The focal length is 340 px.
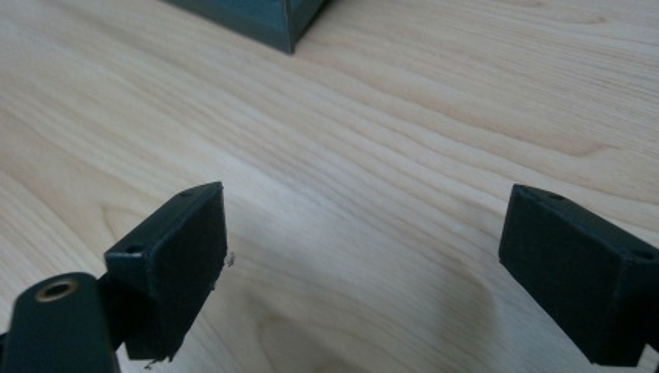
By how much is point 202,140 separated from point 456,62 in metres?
0.127

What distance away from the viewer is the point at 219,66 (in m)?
0.172

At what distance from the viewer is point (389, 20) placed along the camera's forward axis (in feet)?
0.624

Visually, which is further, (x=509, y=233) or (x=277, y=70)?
(x=277, y=70)

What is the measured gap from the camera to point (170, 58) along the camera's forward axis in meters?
0.177

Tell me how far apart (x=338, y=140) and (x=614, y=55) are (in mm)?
150

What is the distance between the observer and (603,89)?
15.5 cm

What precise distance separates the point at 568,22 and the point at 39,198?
10.56 inches

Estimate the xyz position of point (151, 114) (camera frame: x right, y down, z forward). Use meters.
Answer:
(-0.081, -0.033, 0.154)

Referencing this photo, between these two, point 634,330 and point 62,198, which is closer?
point 634,330

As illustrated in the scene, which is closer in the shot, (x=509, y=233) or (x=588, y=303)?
(x=588, y=303)

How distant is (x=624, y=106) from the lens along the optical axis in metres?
0.149

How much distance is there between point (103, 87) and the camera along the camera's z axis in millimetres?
165

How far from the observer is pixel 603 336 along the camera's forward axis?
63 millimetres

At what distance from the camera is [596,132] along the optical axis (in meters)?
0.141

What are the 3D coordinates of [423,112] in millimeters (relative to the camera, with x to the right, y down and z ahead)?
(42, -33, 150)

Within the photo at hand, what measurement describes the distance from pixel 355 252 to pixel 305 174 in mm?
37
